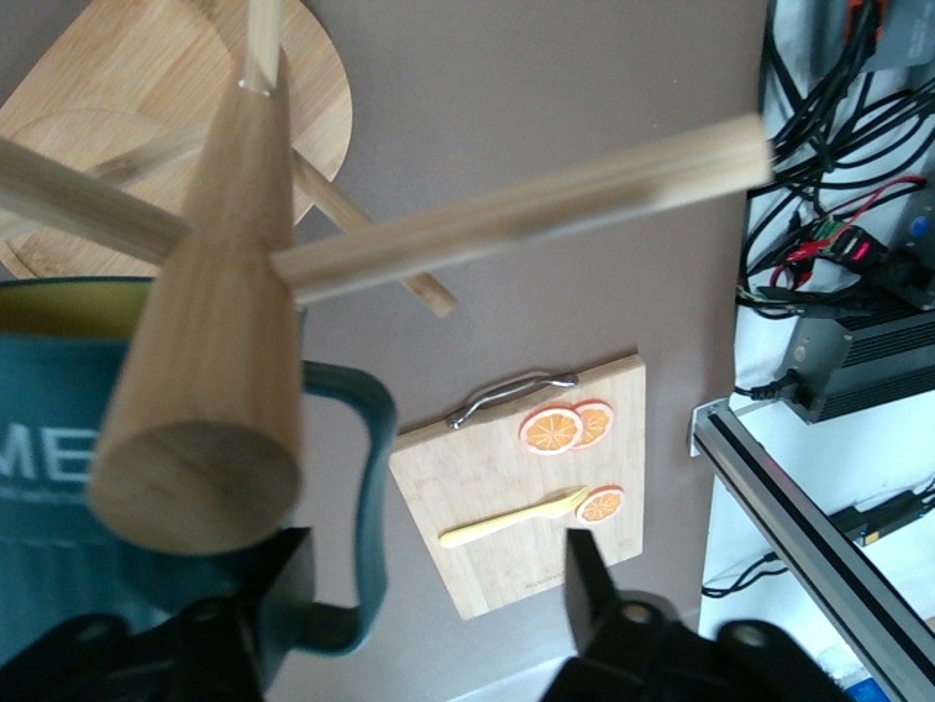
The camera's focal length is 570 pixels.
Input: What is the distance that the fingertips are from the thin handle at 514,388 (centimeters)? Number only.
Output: 31.7
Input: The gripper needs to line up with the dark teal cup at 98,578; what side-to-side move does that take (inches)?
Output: 2.6 left
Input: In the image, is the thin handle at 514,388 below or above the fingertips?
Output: above
